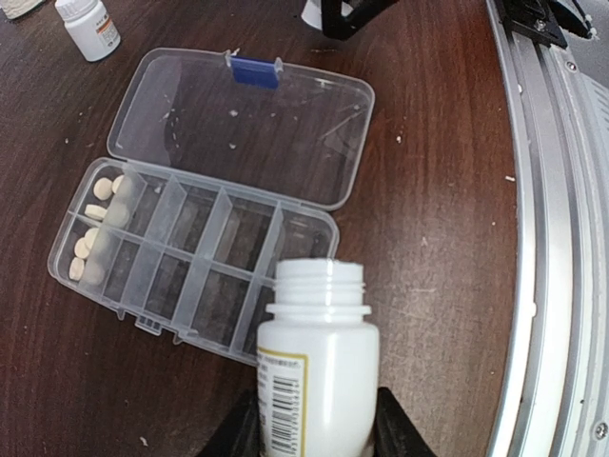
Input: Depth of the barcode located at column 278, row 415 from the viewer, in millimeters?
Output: Roughly 68 millimeters
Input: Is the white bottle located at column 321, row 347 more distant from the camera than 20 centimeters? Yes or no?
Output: No
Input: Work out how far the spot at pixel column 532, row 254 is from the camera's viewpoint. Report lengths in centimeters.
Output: Roughly 14 centimeters
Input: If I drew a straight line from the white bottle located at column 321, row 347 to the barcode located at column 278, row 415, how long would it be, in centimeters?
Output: Roughly 2 centimeters
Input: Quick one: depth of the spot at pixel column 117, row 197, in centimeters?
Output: Roughly 14 centimeters
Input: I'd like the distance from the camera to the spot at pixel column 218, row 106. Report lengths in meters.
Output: Roughly 0.16 meters
